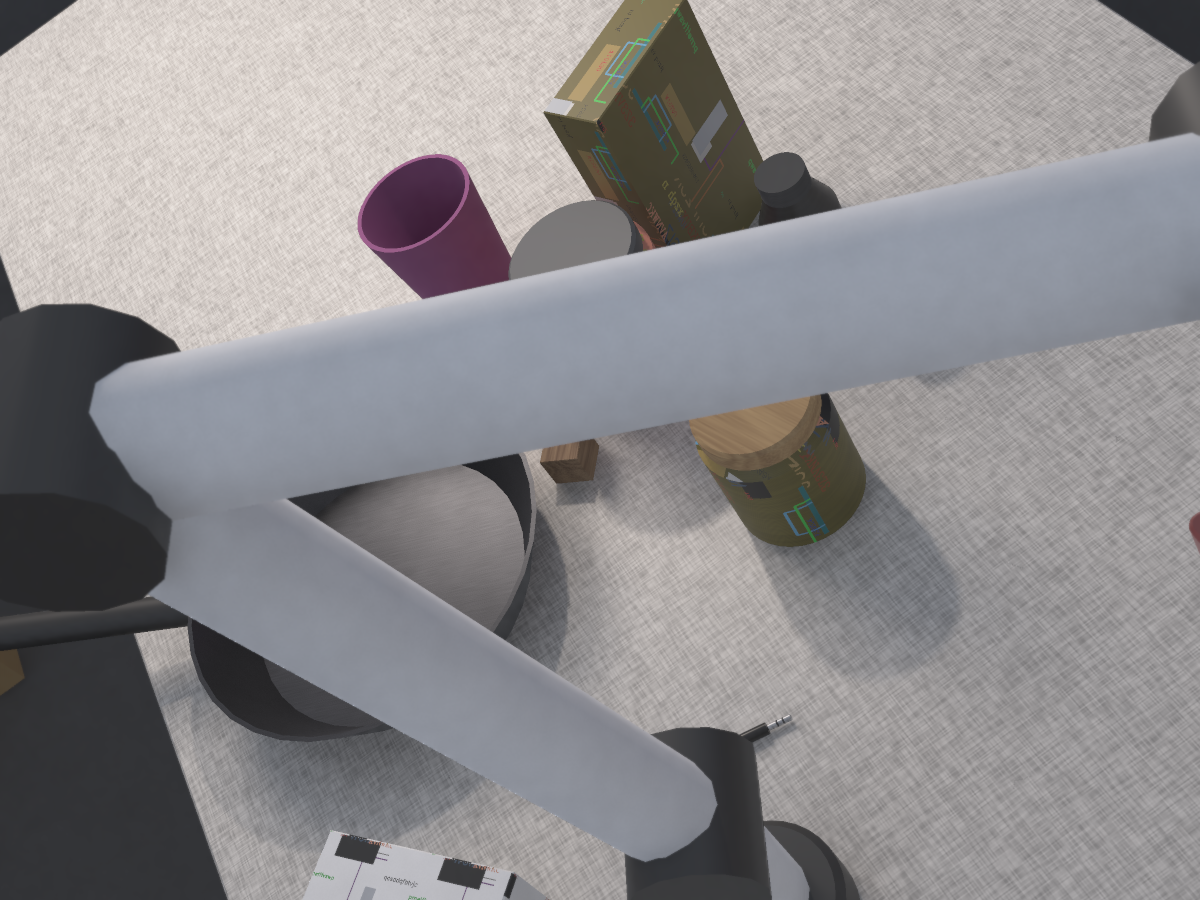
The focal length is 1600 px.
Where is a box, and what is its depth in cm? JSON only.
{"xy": [659, 126], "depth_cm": 94.7}
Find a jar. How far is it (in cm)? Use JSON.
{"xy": [784, 468], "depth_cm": 83.6}
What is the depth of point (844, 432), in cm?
86.9
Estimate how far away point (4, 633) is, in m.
1.02
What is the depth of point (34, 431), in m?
0.43
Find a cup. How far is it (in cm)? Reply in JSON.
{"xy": [422, 213], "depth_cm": 106.9}
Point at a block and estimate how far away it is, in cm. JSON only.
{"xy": [571, 461], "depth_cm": 97.0}
